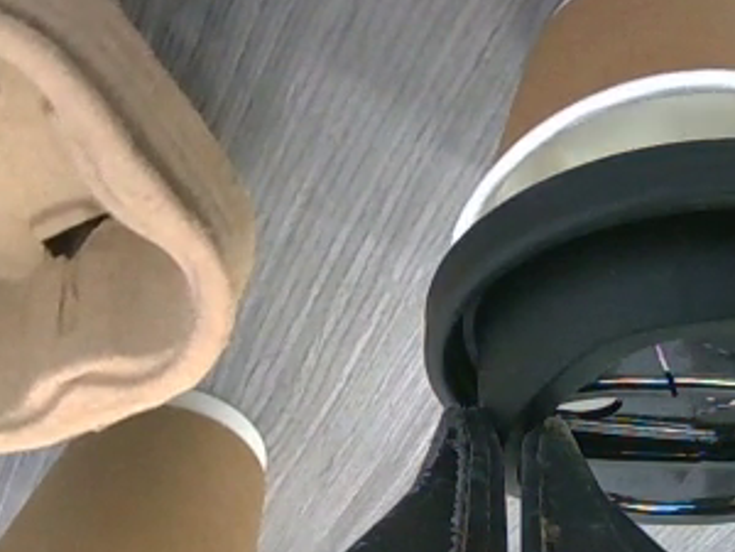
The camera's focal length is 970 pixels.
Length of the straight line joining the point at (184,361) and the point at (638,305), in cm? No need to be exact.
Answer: 14 cm.
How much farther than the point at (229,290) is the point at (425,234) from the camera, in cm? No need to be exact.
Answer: 7 cm.
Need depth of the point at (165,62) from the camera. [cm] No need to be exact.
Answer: 26 cm.
